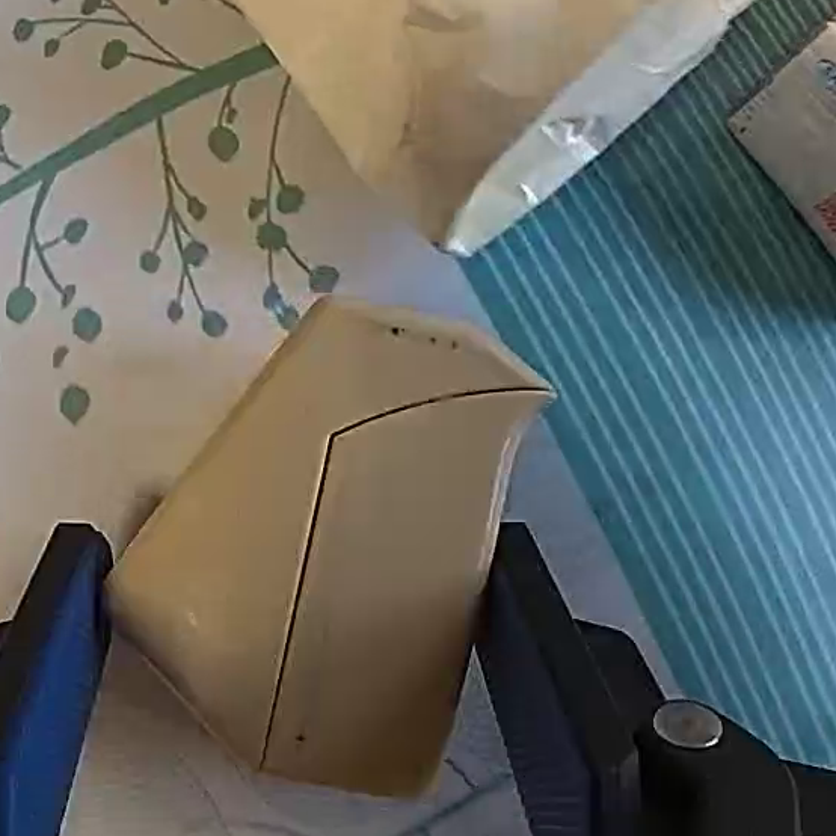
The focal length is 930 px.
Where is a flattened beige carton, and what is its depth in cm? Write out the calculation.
Pixel: (322, 540)
Edge pixels: (247, 767), (382, 308)
Apparent size = sqrt((382 - 247)^2 + (767 - 308)^2) = 478 px
Actual size: about 5.6 cm
Depth = focal length * actual size / apparent size = 930 * 5.6 / 478 = 10.9 cm
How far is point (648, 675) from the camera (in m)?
0.086
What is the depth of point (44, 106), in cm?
15.4
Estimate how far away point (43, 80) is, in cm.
15.5
